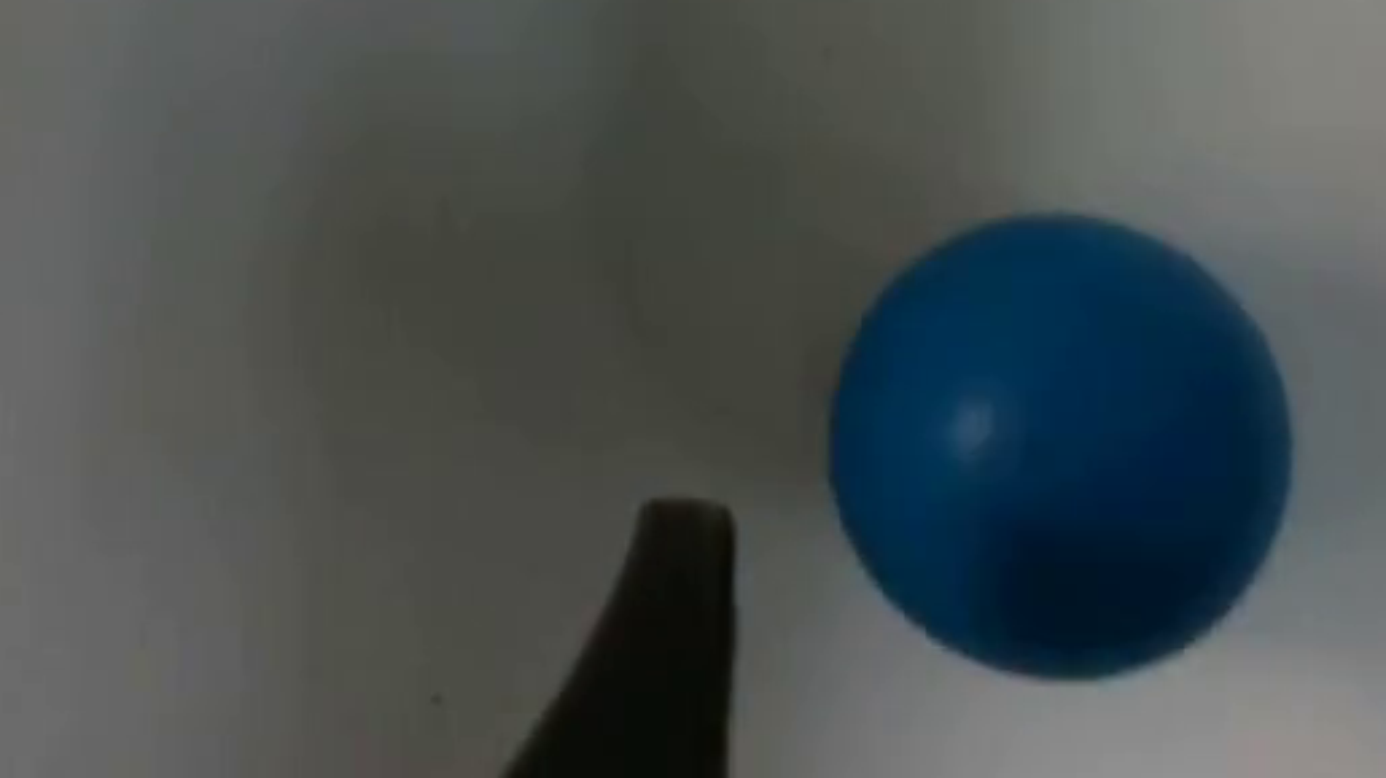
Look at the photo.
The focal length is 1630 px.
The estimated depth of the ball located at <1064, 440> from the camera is 15 centimetres.
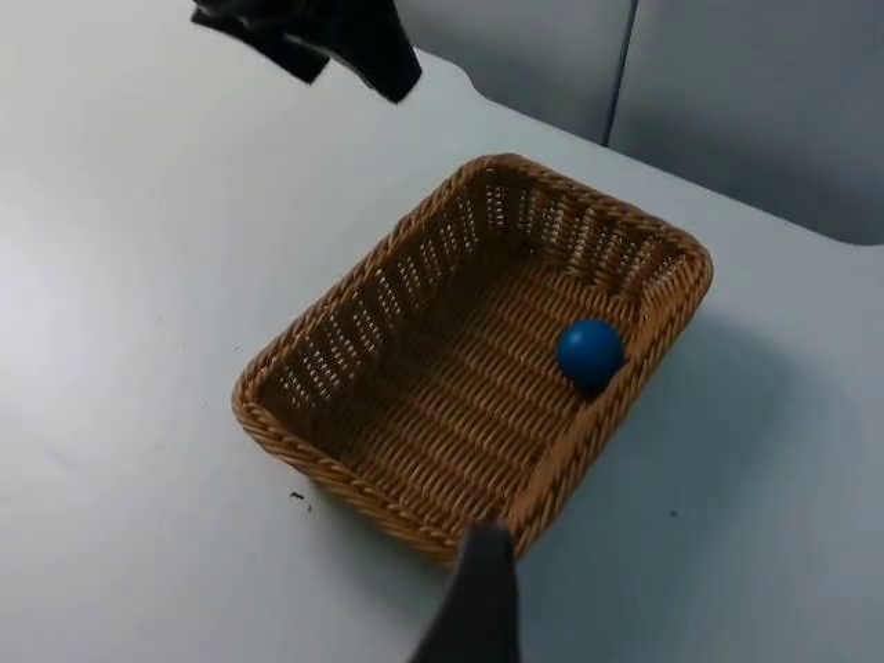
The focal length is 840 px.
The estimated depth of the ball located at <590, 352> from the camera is 53 centimetres.
